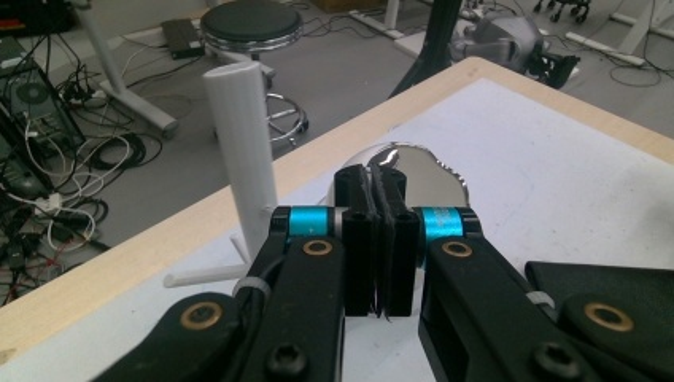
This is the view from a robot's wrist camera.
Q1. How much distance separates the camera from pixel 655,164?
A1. 0.51 m

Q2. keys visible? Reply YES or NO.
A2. NO

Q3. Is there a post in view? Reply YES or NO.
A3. YES

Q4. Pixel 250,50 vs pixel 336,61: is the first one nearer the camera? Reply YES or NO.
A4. YES

